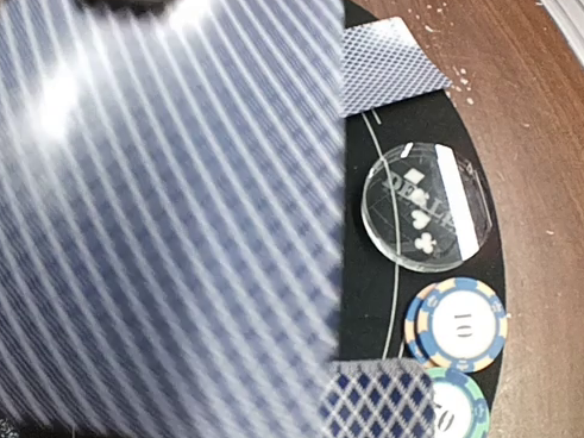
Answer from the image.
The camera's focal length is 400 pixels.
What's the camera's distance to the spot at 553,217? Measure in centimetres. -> roughly 17.3 centimetres
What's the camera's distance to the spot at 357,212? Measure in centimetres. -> roughly 17.7 centimetres
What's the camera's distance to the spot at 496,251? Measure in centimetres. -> roughly 16.7 centimetres
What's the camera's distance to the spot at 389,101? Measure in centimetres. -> roughly 19.7 centimetres
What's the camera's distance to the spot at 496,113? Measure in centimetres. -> roughly 19.9 centimetres
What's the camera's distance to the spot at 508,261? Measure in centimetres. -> roughly 16.6 centimetres
